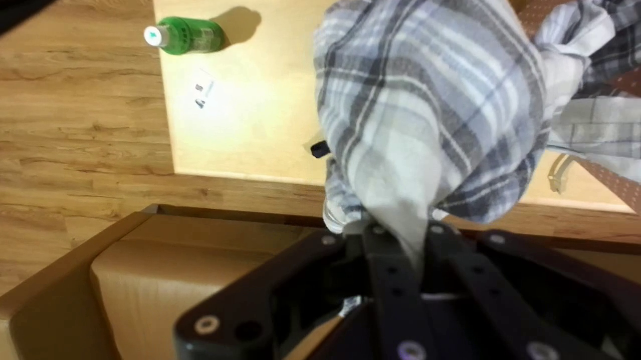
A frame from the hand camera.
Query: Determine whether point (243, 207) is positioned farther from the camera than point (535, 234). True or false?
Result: true
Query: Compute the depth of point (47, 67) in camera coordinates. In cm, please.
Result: roughly 142 cm
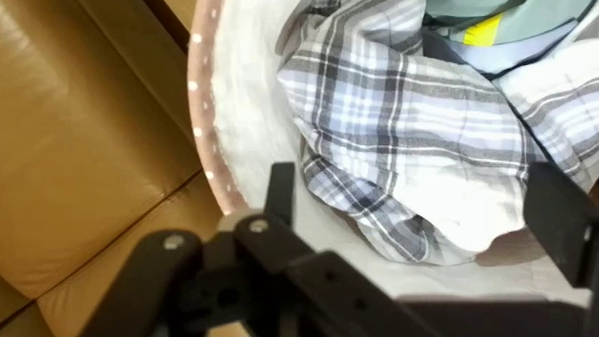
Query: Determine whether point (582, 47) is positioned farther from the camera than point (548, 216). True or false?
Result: true
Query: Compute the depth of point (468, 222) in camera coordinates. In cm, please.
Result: roughly 37 cm
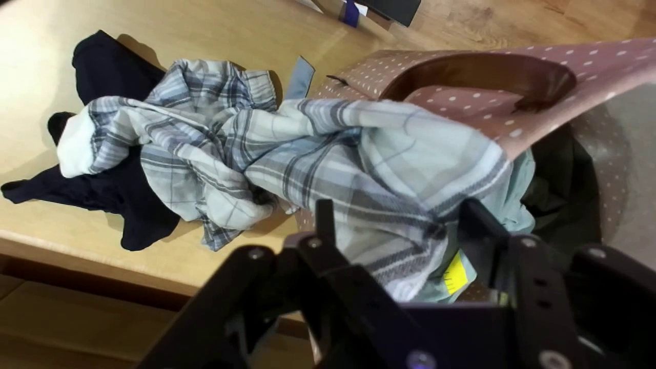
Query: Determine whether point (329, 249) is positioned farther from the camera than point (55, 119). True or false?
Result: false
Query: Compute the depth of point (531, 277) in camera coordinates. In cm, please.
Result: roughly 10 cm
